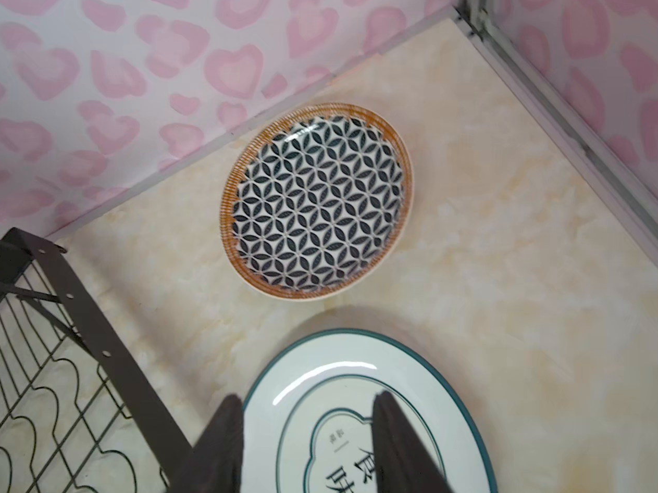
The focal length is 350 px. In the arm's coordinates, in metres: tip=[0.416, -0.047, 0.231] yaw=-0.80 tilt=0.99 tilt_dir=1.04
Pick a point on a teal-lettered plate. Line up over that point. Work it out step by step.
Teal-lettered plate: pixel (308, 480)
Going straight down, the gripper lands at: (409, 411)
Offset right in the picture: about -0.086 m
Offset up in the picture: about -0.047 m
Picture right, in the arm's axes = (cos(yaw), sin(yaw)) = (cos(-0.80), sin(-0.80)) = (0.697, -0.717)
Picture up, in the arm's axes = (-sin(yaw), cos(yaw)) = (0.717, 0.697)
Move = offset right * picture right + offset up * picture up = -0.086 * (0.697, -0.717) + (-0.047) * (0.717, 0.697) = (-0.094, 0.029) m
Target = tip + move = (0.416, -0.047) + (-0.094, 0.029) = (0.322, -0.018) m
Distance to move = sqrt((-0.094)^2 + 0.029^2) = 0.098 m
Lined up already (within 0.02 m)? 0.098 >= 0.02, so no
